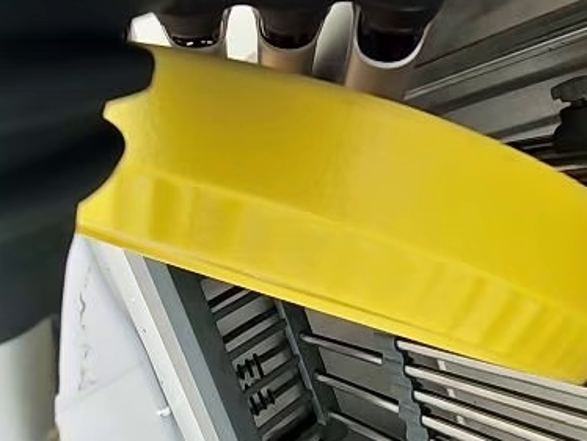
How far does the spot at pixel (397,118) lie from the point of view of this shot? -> 9.7 centimeters
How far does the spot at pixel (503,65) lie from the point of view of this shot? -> 17.4 centimeters
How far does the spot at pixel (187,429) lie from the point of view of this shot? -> 44.4 centimeters
